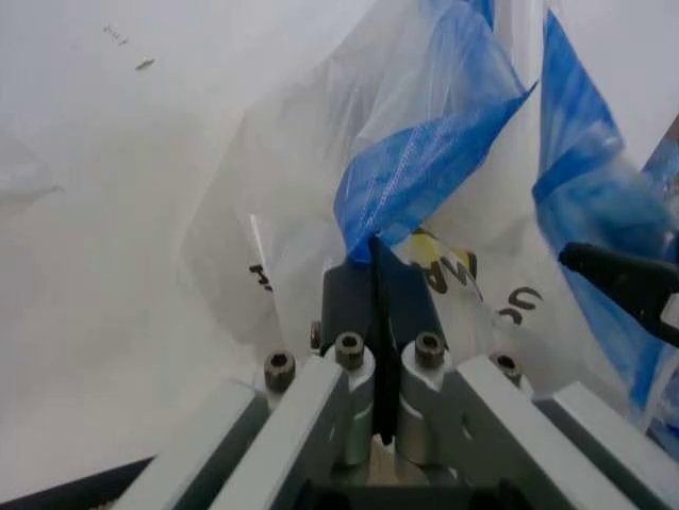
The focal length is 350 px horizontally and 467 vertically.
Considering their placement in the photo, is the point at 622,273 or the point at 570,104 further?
the point at 570,104

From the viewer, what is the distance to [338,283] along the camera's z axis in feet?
0.375

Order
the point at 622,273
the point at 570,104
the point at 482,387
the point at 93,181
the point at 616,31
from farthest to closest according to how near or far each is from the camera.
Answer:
the point at 616,31 → the point at 93,181 → the point at 570,104 → the point at 622,273 → the point at 482,387

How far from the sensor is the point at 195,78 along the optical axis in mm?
246

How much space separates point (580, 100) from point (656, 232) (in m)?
0.068

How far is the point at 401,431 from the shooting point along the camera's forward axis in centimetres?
9.1

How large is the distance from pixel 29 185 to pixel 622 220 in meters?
0.365

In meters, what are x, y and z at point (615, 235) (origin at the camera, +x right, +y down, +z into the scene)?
(0.137, -0.007, 0.169)

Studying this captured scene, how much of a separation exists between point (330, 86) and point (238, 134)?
3.21 inches

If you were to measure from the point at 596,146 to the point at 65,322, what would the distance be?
405 millimetres

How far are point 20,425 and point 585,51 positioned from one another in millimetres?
667

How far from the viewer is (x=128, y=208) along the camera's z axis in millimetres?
273

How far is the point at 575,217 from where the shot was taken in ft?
0.597

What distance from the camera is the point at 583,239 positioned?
180 millimetres

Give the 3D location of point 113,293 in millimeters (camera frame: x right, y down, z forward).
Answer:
(-203, 26, 304)

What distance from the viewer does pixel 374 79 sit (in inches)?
10.87

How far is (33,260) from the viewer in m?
0.263

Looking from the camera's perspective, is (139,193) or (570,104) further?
(139,193)

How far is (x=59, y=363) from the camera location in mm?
317

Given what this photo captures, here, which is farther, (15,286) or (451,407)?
(15,286)

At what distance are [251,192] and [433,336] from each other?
249 millimetres

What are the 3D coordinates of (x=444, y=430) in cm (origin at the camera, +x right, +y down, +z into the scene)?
(2.4, 3.1, 8.0)

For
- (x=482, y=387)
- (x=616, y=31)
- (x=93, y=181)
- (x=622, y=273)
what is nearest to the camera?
(x=482, y=387)
